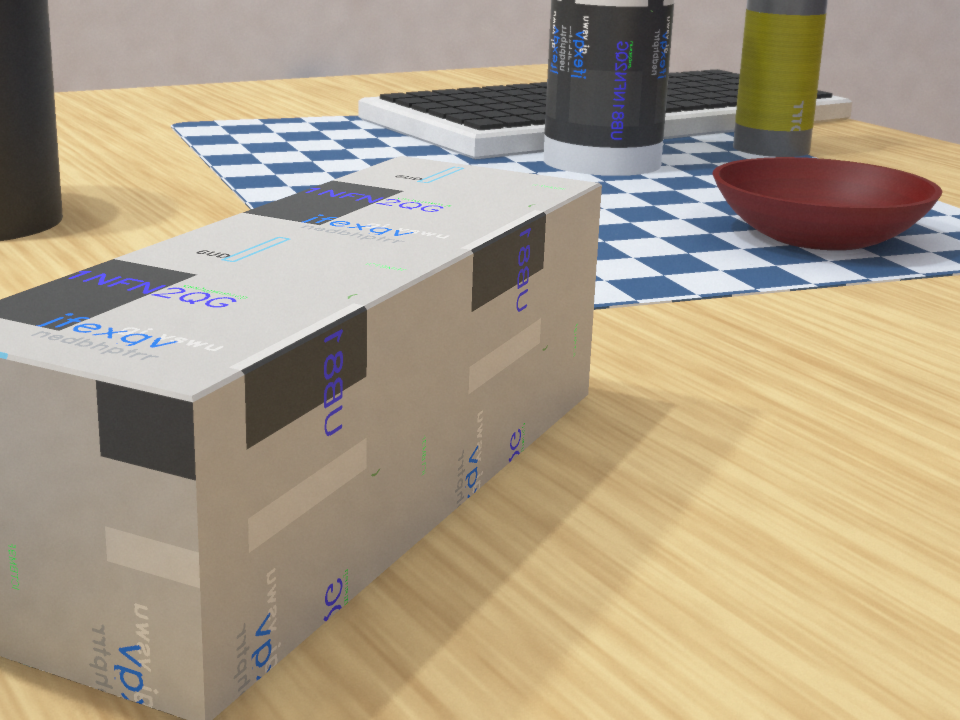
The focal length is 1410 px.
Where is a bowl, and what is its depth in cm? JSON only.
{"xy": [826, 190], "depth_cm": 67.6}
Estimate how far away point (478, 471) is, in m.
0.377
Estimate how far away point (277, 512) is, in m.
0.285
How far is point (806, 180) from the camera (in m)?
0.678
